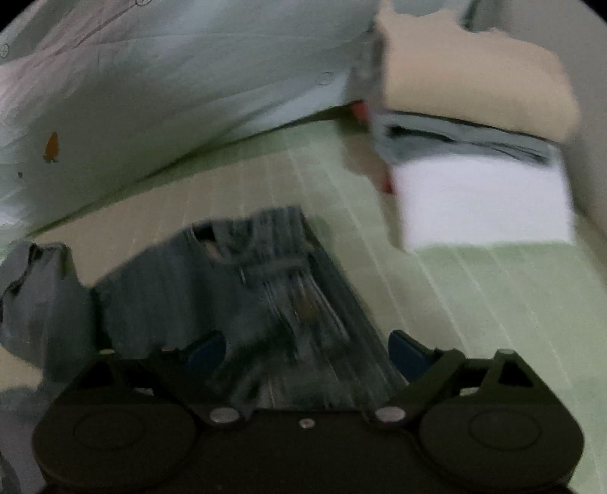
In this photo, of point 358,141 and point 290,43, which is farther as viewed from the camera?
point 358,141

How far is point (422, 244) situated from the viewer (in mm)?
221

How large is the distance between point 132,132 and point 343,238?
0.353m

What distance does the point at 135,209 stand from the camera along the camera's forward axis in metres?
0.367

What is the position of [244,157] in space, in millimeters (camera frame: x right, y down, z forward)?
(-101, -164, 408)

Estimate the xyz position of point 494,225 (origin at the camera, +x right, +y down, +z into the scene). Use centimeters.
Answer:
(16.1, -3.4, 20.9)

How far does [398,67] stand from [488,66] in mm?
81

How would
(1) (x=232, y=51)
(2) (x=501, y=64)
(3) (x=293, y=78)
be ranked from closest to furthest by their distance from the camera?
(2) (x=501, y=64) < (1) (x=232, y=51) < (3) (x=293, y=78)

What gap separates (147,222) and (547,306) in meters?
0.466

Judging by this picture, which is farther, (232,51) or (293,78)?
(293,78)

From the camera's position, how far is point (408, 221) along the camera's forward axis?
0.745ft

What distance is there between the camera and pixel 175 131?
0.368 metres

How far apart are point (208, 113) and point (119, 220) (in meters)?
0.209

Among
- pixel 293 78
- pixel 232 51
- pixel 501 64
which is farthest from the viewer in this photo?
pixel 293 78

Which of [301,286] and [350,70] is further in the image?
[350,70]

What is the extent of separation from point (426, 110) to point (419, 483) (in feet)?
0.762

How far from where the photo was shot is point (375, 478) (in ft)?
0.125

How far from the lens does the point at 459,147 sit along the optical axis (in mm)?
210

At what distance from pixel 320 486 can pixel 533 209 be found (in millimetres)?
283

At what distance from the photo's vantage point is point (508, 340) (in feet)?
0.570

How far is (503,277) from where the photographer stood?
0.691ft

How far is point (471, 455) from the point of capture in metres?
0.038

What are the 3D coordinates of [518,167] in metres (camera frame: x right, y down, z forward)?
(0.200, -0.094, 0.207)
